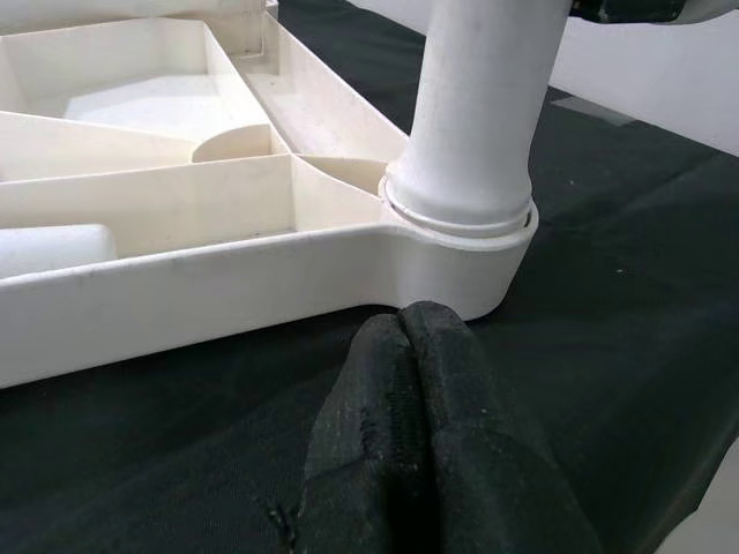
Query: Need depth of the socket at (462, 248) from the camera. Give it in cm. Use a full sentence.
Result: The socket at (462, 248) appears at a camera distance of 16.0 centimetres.
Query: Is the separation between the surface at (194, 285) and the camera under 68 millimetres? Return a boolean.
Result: false
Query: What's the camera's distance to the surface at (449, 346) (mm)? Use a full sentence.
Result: The surface at (449, 346) appears at a camera distance of 70 millimetres.
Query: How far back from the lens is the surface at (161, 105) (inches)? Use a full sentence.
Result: From where the picture was taken, the surface at (161, 105) is about 12.0 inches away.
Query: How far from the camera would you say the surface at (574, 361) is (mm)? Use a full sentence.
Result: The depth of the surface at (574, 361) is 176 millimetres.
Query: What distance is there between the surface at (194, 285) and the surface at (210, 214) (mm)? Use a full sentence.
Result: The surface at (210, 214) lies at a distance from the surface at (194, 285) of about 61 millimetres.
